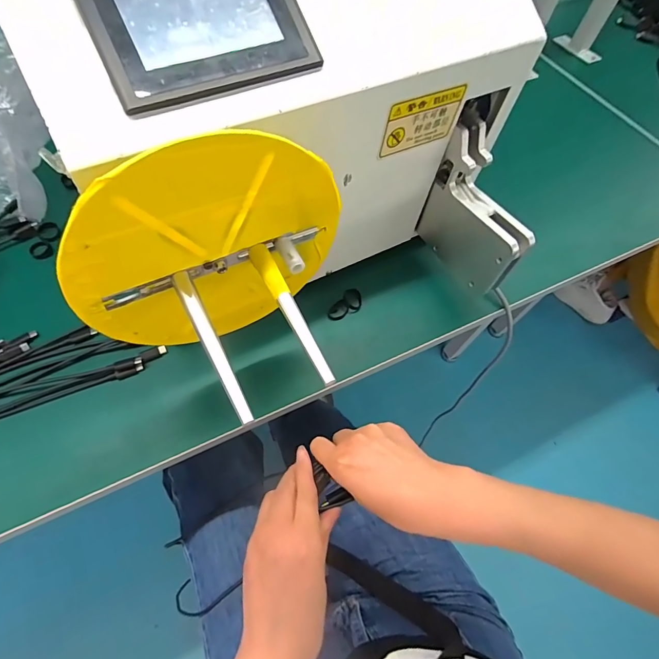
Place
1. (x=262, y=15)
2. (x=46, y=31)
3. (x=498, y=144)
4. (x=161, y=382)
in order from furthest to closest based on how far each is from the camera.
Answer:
(x=498, y=144) > (x=161, y=382) > (x=262, y=15) > (x=46, y=31)

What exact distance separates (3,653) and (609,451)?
2001 mm

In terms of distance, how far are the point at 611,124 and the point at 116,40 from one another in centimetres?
80.3

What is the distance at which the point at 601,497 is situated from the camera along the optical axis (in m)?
1.545

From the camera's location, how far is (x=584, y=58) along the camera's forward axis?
30.05 inches

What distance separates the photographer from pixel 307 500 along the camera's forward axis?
30.1 centimetres

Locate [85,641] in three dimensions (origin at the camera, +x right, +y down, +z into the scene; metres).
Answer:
(-0.715, 0.912, 1.096)

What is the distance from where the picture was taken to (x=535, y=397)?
60.45 inches

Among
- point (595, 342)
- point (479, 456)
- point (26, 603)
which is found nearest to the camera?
point (26, 603)

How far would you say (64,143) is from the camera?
0.735ft

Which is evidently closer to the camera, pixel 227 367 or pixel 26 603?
pixel 227 367

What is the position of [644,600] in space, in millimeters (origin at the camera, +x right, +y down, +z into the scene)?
(221, 191, 282)

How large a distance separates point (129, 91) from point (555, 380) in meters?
1.609

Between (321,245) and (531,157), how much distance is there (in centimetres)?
77.2

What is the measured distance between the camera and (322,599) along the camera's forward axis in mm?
275

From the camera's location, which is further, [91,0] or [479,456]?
[479,456]

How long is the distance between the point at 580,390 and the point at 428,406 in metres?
0.639

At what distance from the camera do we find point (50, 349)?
404 mm

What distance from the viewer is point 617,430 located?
1.422 m

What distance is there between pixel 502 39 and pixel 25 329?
53.8cm

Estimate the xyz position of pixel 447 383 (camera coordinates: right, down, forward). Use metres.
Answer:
(0.365, 0.168, 1.222)

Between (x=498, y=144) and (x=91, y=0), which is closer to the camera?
(x=91, y=0)

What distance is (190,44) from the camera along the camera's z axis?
246mm
